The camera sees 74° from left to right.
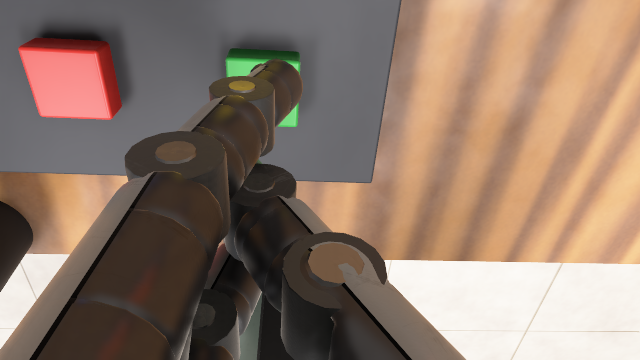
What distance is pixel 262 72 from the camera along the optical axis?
0.115 m

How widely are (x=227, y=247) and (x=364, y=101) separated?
156mm

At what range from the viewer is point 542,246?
14.84 inches

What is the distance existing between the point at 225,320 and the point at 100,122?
0.191 m

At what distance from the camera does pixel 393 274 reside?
1.462 meters

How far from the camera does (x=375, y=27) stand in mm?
224

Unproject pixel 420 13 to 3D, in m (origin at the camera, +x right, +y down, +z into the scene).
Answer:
(0.062, -0.103, 0.261)

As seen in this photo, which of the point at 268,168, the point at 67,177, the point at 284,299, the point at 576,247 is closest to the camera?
the point at 284,299

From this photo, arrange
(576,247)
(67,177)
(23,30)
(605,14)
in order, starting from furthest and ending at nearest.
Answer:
(576,247) → (67,177) → (605,14) → (23,30)

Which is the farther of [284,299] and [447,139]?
[447,139]

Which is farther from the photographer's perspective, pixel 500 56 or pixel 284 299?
pixel 500 56

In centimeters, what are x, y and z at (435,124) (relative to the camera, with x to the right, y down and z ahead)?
(8.3, -4.0, 30.4)

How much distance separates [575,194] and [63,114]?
1.208ft

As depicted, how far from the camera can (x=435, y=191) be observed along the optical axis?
1.108 feet

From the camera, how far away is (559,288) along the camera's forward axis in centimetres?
154.2

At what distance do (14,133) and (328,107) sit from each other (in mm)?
184

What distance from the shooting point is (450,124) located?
1.001 ft

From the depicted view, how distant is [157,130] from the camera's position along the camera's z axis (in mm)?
251

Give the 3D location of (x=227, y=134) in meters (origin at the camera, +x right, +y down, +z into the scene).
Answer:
(-0.019, -0.009, 0.087)

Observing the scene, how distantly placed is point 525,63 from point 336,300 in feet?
0.864

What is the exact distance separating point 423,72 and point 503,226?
0.532ft

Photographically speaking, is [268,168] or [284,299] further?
[268,168]

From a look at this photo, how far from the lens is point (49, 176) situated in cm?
31.4
